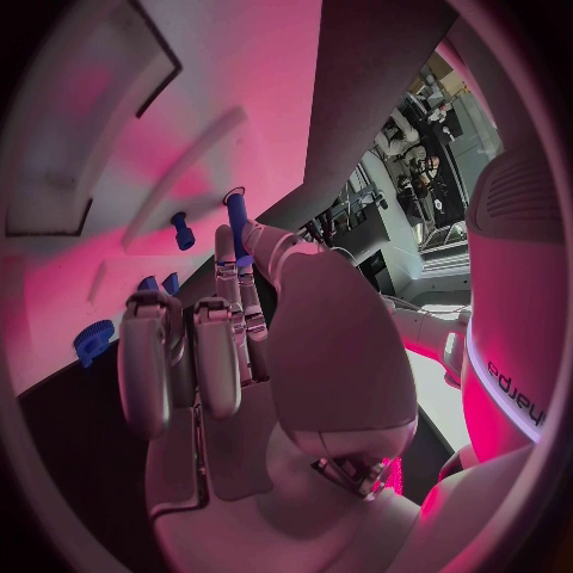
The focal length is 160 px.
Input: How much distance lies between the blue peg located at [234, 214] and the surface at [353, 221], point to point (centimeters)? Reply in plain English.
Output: The surface at [353, 221] lies at a distance from the blue peg located at [234, 214] of about 150.8 centimeters.
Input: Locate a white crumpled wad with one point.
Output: The camera can't see the white crumpled wad from here.
